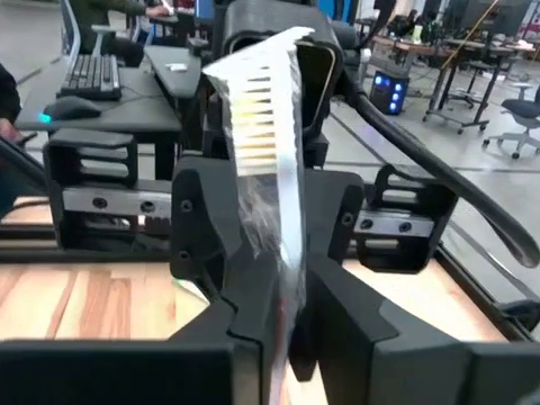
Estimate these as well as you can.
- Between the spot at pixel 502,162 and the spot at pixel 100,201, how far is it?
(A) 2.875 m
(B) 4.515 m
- (B)
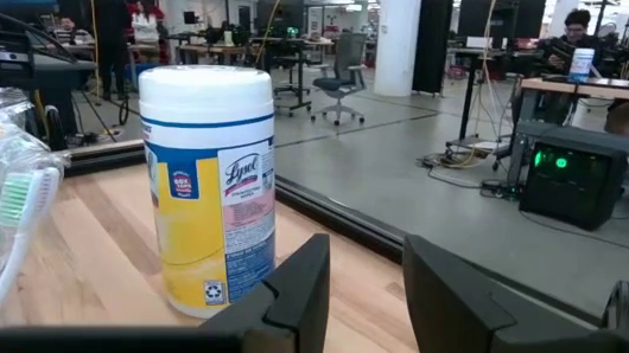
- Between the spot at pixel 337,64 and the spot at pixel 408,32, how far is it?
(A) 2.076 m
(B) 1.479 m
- (B)
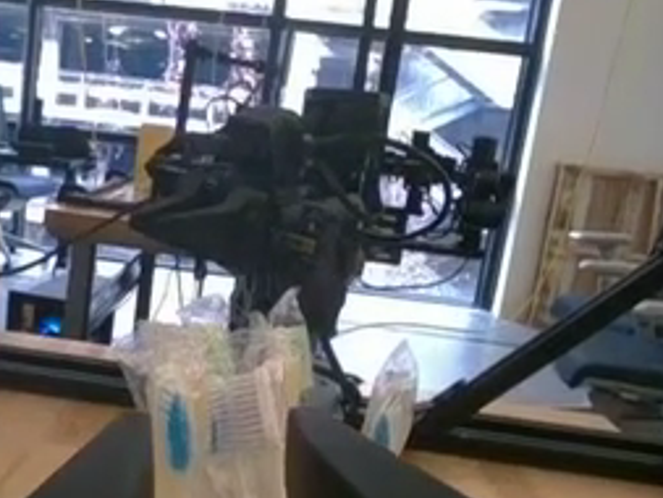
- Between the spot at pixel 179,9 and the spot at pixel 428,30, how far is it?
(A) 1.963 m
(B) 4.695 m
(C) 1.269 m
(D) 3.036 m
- (C)
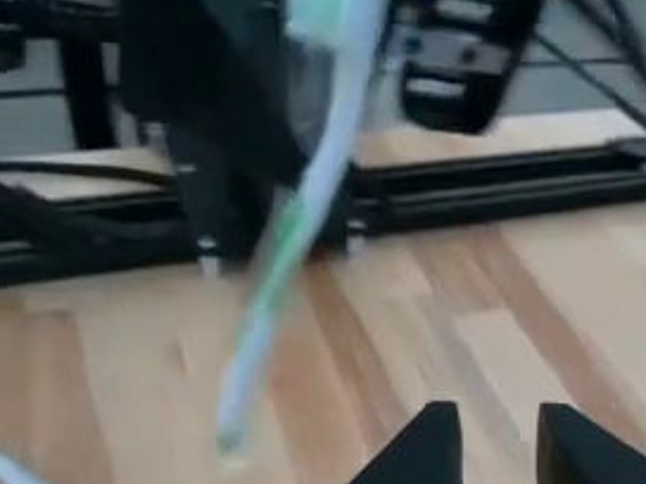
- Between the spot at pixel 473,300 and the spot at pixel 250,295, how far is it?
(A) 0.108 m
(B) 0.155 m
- (B)
